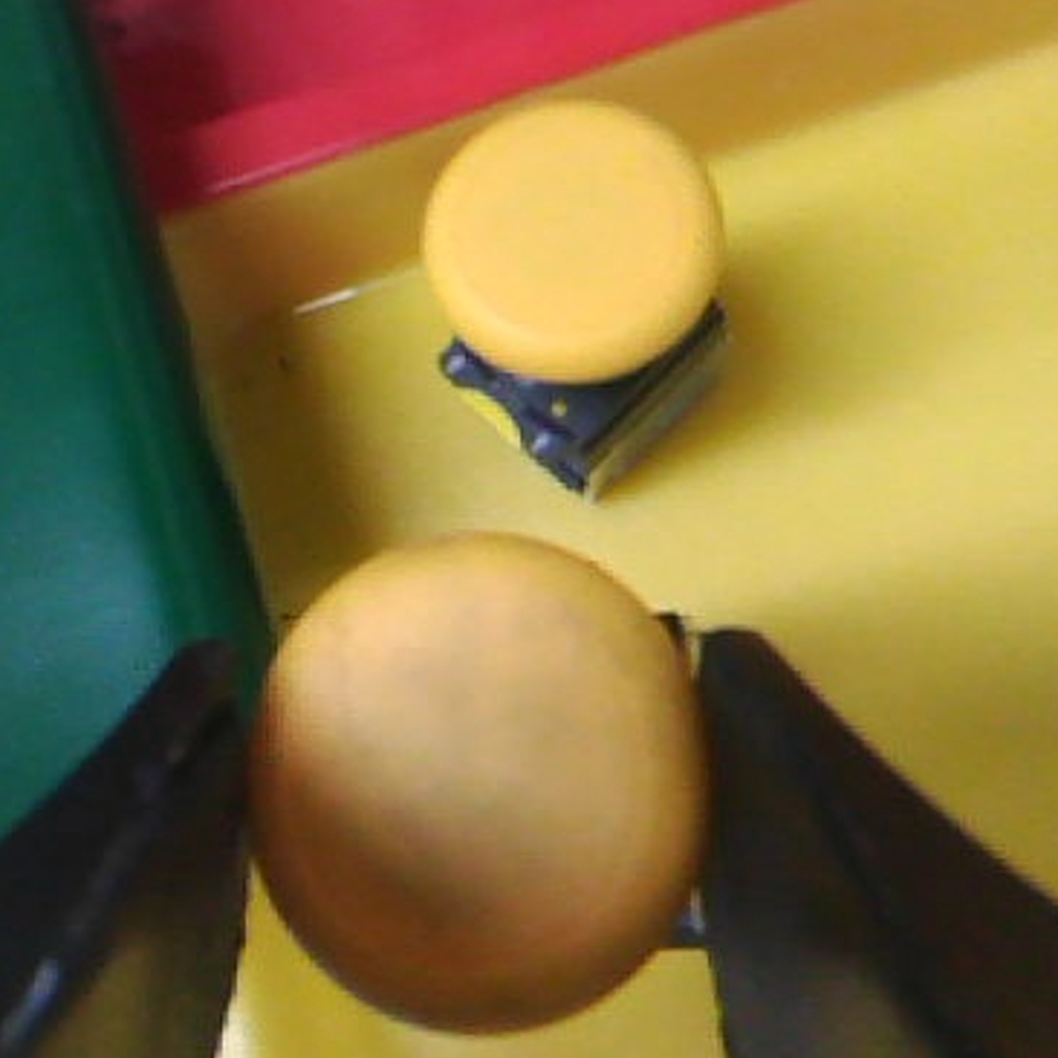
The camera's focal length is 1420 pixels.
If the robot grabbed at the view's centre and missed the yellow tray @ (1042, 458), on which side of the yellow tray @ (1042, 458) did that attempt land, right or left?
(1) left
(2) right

1

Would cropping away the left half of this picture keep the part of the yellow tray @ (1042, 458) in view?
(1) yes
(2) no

1

